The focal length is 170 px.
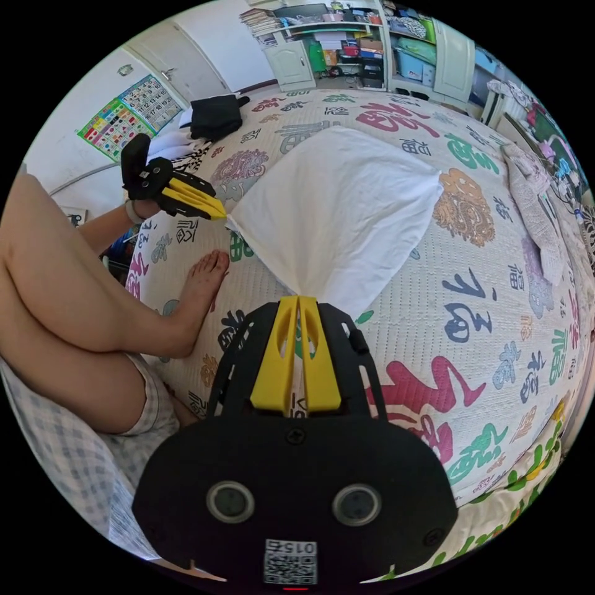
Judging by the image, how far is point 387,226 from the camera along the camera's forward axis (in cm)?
24.7

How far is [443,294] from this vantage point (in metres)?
0.214

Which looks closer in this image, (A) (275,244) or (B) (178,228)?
(A) (275,244)

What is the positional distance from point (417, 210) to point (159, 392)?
58.9 cm

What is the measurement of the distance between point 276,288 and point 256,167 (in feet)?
1.015

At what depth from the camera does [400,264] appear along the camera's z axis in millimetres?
237

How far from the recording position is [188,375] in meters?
0.334

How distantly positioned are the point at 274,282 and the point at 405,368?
9.79 inches

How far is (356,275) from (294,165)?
277mm

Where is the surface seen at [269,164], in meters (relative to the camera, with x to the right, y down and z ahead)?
(-0.067, -0.317, 0.330)

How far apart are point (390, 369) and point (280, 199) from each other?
0.346m

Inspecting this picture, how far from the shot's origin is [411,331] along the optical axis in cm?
22.2

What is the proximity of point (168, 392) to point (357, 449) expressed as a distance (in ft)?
1.676

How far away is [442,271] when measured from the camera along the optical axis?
21.8cm

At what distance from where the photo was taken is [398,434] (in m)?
0.042

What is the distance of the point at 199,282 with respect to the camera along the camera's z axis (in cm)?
34.1

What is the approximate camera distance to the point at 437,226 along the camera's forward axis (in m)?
0.226

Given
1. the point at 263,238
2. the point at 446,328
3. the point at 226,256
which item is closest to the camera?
the point at 446,328

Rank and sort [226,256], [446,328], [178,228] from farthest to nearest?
[178,228] > [226,256] > [446,328]

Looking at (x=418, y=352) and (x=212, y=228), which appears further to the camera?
(x=212, y=228)

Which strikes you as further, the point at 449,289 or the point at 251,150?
the point at 251,150

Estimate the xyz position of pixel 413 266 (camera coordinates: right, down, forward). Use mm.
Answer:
(178, -52, 231)

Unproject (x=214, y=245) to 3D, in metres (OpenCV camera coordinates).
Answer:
(-0.189, -0.125, 0.355)
